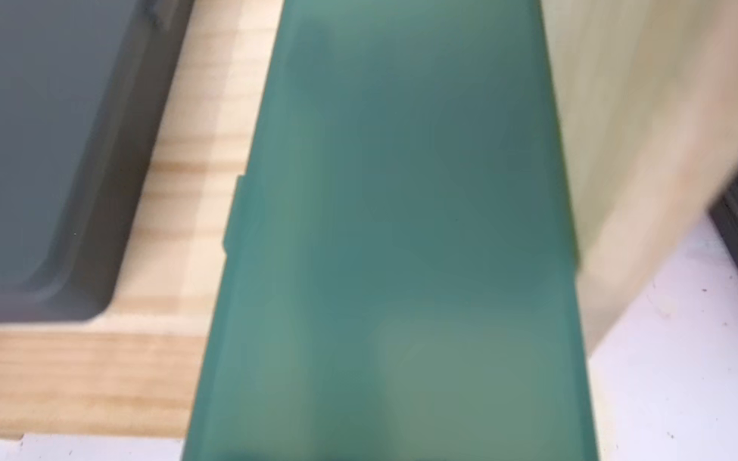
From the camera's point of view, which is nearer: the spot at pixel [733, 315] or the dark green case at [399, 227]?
the dark green case at [399, 227]
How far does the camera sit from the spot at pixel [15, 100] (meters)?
0.14 m
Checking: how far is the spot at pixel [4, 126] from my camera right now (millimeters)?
138 mm
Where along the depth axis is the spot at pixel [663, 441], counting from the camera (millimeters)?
354 mm
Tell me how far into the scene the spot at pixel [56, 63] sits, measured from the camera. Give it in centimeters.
15 cm
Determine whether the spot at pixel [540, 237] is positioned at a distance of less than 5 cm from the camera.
no
